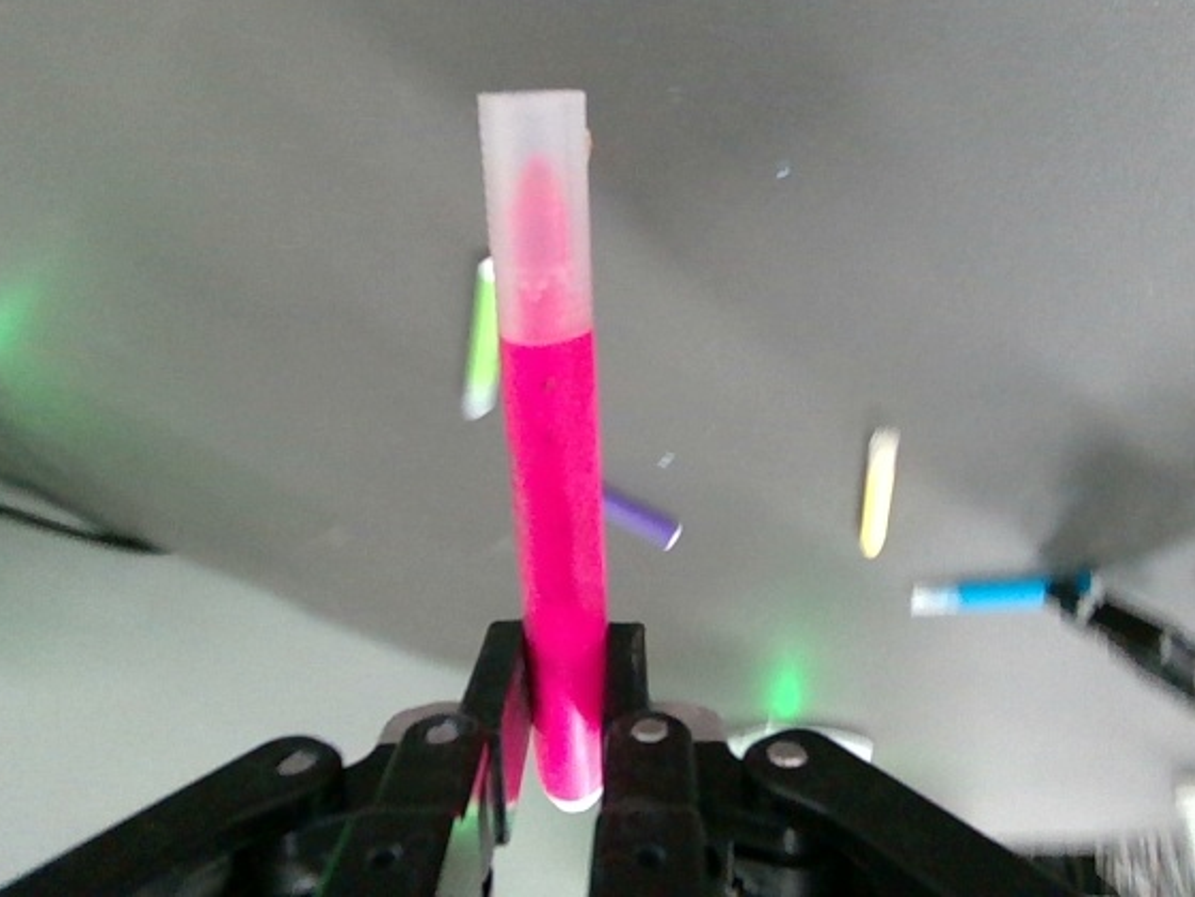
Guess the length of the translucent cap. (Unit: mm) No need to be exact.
36 mm.

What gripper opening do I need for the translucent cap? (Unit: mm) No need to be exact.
15 mm.

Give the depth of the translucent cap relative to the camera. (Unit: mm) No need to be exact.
117 mm.

